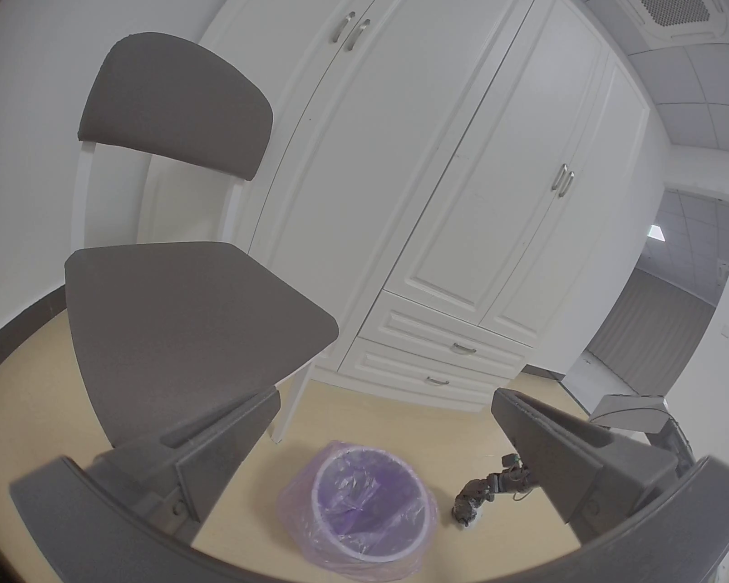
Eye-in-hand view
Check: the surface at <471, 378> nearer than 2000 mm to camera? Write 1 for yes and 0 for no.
1
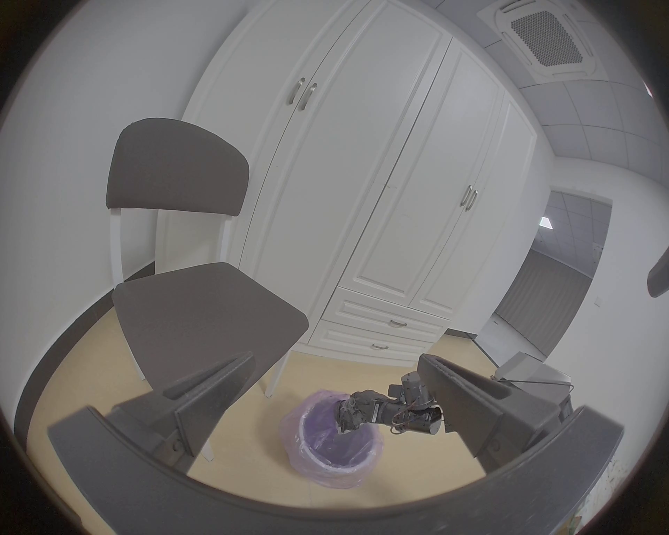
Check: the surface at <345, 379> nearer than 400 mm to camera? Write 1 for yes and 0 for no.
0
